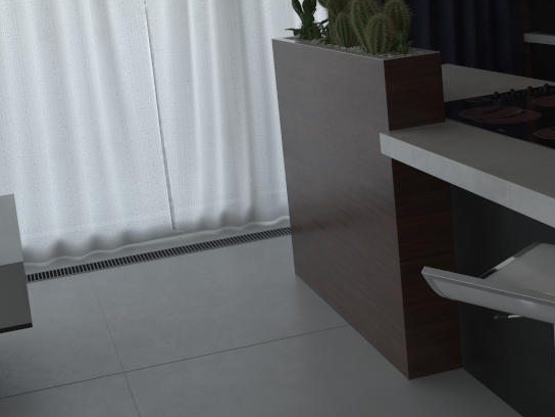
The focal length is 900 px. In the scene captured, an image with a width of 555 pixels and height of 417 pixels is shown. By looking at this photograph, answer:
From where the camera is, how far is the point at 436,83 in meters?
2.60

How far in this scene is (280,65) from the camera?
11.3 feet

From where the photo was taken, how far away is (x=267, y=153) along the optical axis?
4.34 m

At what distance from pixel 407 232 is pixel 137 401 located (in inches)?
38.0

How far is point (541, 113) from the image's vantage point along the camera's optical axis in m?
2.60

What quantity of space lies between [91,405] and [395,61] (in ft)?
4.53

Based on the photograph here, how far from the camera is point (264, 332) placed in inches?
127

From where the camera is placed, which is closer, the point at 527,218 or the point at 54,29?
the point at 527,218

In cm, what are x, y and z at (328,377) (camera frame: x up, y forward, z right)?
(-51, 286, 15)

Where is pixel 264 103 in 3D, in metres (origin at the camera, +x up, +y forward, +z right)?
(0.50, 4.28, -0.06)

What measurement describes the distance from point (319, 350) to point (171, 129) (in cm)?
156

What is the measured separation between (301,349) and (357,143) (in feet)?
2.37

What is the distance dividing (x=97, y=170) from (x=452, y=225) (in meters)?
1.95

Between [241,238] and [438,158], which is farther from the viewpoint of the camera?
[241,238]

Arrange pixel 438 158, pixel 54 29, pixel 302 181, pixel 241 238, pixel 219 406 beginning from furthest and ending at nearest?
pixel 241 238, pixel 54 29, pixel 302 181, pixel 219 406, pixel 438 158

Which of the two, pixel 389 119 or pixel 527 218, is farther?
pixel 389 119

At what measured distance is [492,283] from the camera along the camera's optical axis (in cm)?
158

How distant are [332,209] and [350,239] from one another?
17 centimetres

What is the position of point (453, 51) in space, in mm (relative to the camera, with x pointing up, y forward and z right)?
(767, 4431, 859)

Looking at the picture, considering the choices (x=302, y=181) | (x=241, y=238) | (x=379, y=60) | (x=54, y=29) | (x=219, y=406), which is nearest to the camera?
(x=379, y=60)

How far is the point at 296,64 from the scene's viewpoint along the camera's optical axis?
3.26m

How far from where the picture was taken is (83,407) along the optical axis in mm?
2794

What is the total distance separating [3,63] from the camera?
12.8ft
